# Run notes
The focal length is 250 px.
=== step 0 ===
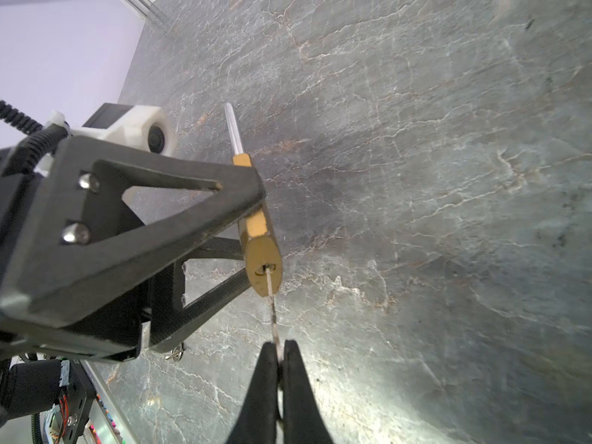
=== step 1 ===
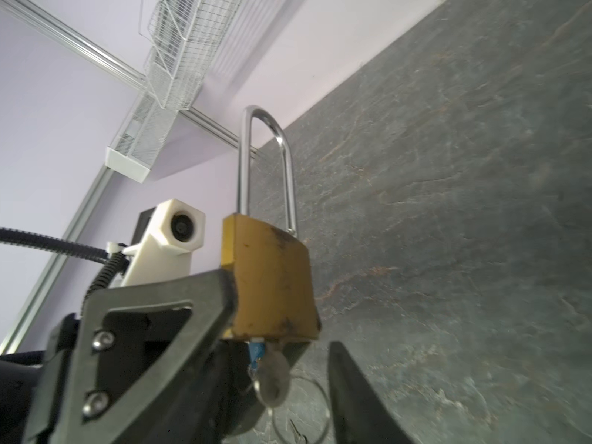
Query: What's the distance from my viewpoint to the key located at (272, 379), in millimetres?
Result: 94 mm
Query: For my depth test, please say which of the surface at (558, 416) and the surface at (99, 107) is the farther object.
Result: The surface at (99, 107)
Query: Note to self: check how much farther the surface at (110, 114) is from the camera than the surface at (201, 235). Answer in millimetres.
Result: 507 mm
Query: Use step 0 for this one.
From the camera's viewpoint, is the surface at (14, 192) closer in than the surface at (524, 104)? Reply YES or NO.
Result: YES
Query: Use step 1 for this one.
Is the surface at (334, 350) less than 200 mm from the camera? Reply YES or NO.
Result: YES
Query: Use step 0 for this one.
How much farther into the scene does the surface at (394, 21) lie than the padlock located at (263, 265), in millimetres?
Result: 88 mm
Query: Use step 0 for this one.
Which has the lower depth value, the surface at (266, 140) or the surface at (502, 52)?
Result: The surface at (502, 52)
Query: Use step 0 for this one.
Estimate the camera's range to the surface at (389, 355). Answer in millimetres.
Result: 147 mm
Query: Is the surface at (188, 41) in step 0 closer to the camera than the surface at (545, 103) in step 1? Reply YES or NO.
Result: NO
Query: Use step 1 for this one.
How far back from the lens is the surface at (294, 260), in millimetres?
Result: 125 mm
